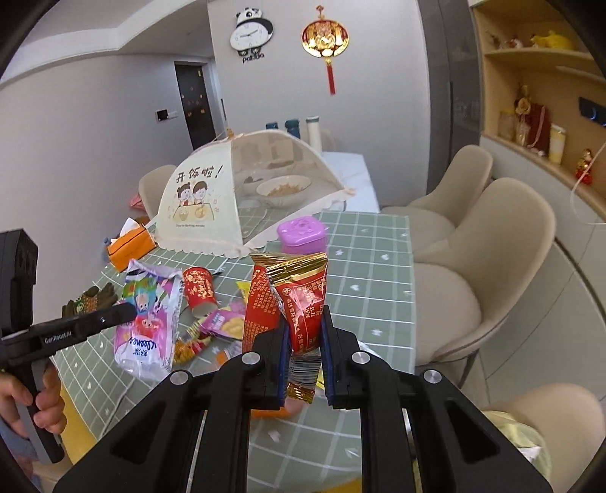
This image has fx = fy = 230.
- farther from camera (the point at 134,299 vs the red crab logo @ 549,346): Not found.
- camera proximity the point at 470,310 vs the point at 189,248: The point at 189,248.
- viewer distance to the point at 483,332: 52.7cm.
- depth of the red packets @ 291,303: 10.7cm.
